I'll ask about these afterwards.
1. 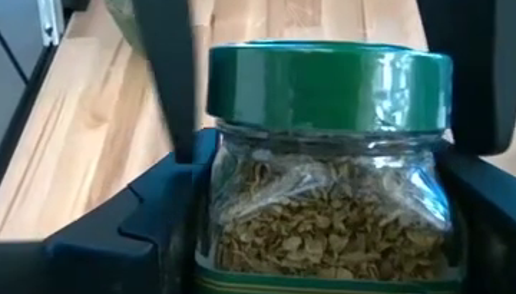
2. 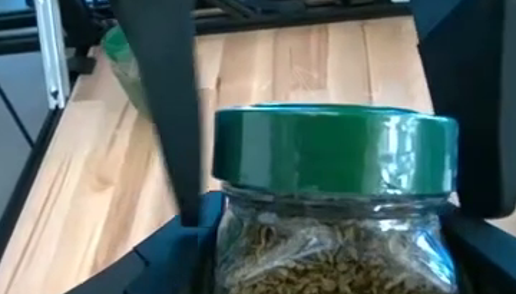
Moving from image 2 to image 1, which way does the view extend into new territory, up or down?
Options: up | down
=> down
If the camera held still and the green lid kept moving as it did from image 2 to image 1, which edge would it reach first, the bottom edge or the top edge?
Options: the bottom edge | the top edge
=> the top edge
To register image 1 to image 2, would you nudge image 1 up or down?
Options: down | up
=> down
